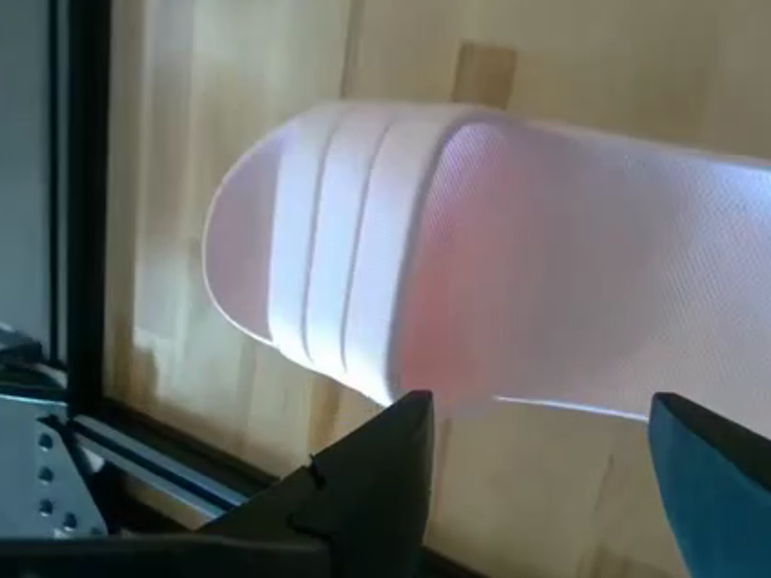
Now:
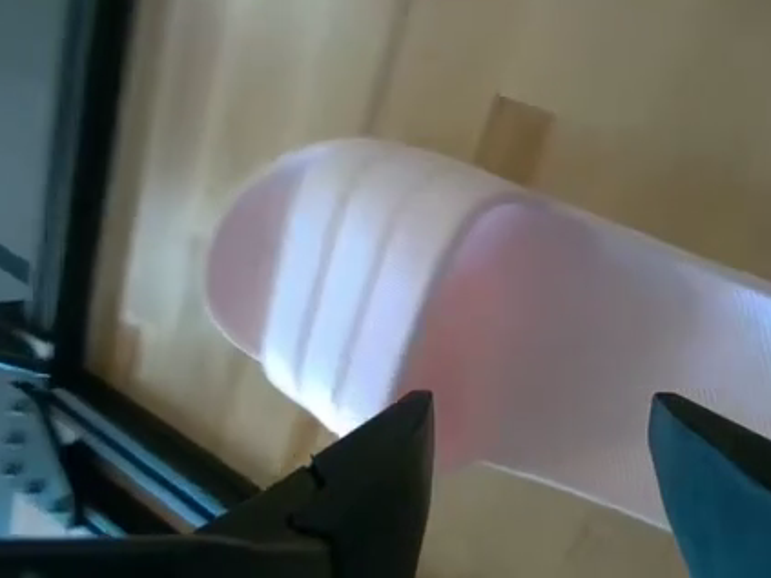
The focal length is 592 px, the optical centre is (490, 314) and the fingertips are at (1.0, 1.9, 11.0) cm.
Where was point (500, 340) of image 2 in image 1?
[495, 268]
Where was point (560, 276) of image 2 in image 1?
[544, 194]
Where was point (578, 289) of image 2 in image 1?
[564, 204]
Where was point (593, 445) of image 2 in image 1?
[604, 359]
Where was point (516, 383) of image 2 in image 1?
[518, 309]
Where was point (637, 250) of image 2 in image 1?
[616, 154]
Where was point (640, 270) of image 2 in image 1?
[622, 173]
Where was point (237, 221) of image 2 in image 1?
[229, 204]
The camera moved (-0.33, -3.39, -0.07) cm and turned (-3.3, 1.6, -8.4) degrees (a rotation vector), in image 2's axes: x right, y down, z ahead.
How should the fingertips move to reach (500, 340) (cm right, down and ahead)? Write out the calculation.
In image 1: (495, 268)
Lens distortion: small
With the camera's turn undone = (495, 268) rotated by (3.3, -1.6, 8.4) degrees = (488, 234)
Parallax in y = 234 − 340 = -106 px
Pixels from centre = 234 − 314 = -80 px
Depth = (focal length × move down − pixels from centre × move ahead) / parallax = (592 × (-3.39) − (-80) × (-0.07)) / (-106) = (-2006.88 − 5.6) / (-106) = -2012.48 / (-106) = 19.0 cm
Right of the camera = (x − centre x) × depth / focal length = (500 − 490) × 19.0 / 592 = 0.3 cm
Down from the camera = (y − centre y) × depth / focal length = (340 − 314) × 19.0 / 592 = 0.8 cm
From the fingertips = (right, down, depth) − fingertips = (0.3, 0.8, 19.0) − (1.0, 1.9, 11.0) = (-0.7, -1.1, 8.0) cm
Would the fingertips close on that exact spot? no
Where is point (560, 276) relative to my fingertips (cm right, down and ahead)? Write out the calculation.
In image 1: (544, 194)
Lens distortion: small
With the camera's turn undone = (544, 194) rotated by (3.3, -1.6, 8.4) degrees = (548, 167)
Parallax in y = 167 − 276 = -109 px
Pixels from centre = 167 − 314 = -147 px
Depth = (focal length × move down − pixels from centre × move ahead) / parallax = (592 × (-3.39) − (-147) × (-0.07)) / (-109) = (-2006.88 − 10.29) / (-109) = -2017.17 / (-109) = 18.5 cm
Right of the camera = (x − centre x) × depth / focal length = (560 − 490) × 18.5 / 592 = 2.2 cm
Down from the camera = (y − centre y) × depth / focal length = (276 − 314) × 18.5 / 592 = -1.2 cm
From the fingertips = (right, down, depth) − fingertips = (2.2, -1.2, 18.5) − (1.0, 1.9, 11.0) = (1.2, -3.1, 7.5) cm
Would the fingertips close on that exact spot? no
